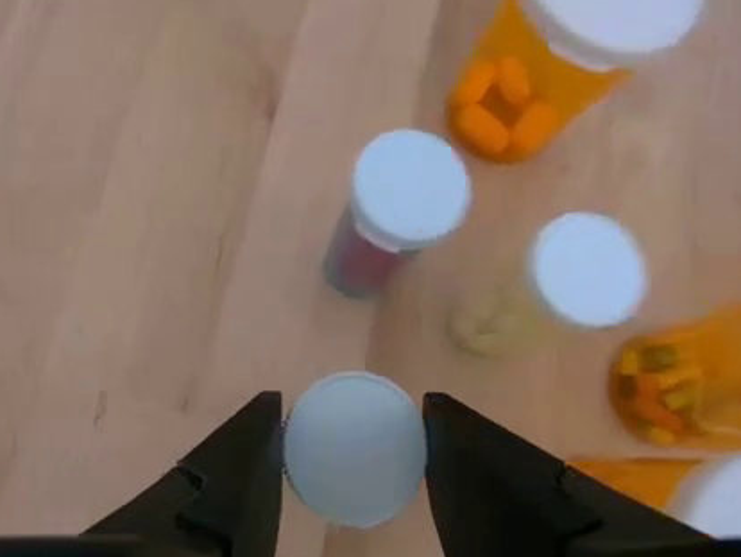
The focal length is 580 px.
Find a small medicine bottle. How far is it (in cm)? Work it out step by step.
Location: (408, 203)
Edges: (349, 202), (447, 234)
Size in pixels = sqrt((447 - 349)^2 + (234 - 202)^2) = 103 px
Actual size ≈ 2.3 cm
Depth = focal length * actual size / size in pixels = 580 * 2.3 / 103 = 13.0 cm
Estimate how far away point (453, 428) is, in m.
0.089
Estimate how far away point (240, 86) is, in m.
0.192
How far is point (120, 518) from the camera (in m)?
0.062
